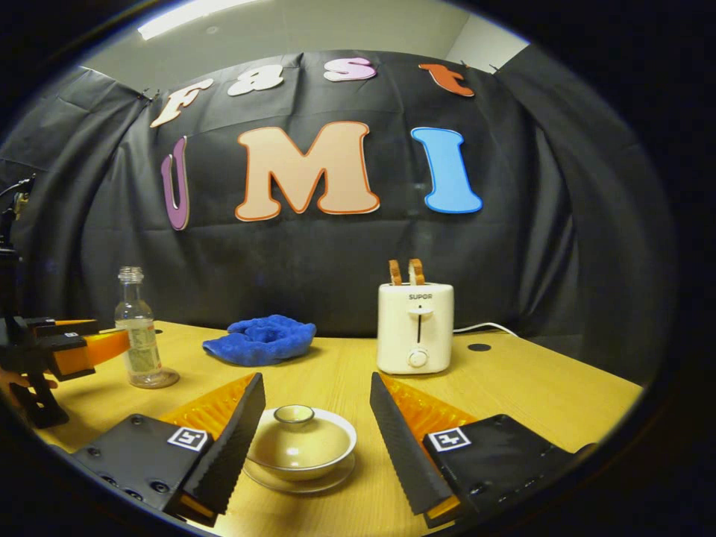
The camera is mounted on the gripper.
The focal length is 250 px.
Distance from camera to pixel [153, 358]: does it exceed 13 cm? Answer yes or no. Yes.
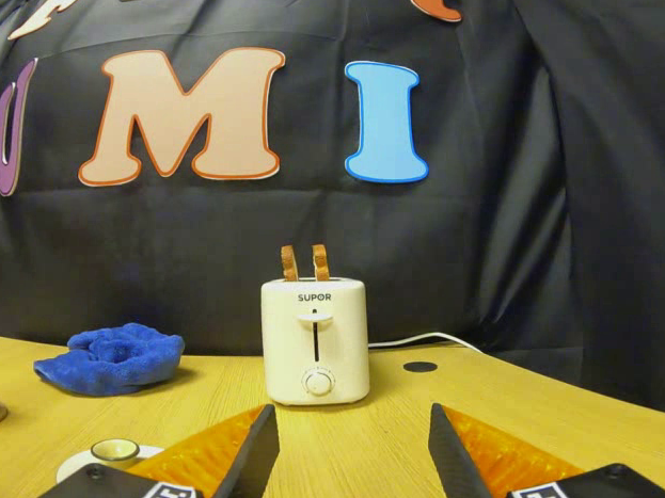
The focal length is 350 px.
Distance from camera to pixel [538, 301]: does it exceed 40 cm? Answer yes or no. Yes.
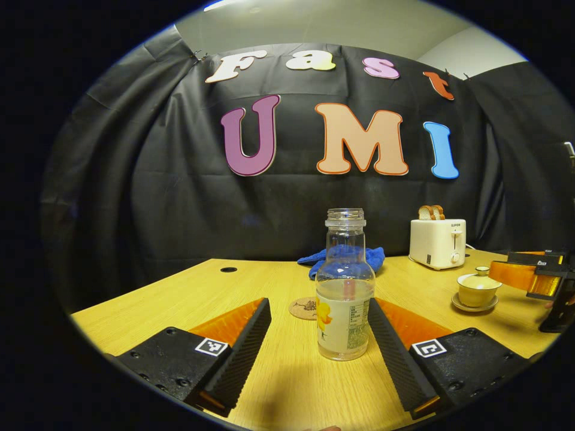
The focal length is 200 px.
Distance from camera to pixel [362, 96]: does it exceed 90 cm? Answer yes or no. No.
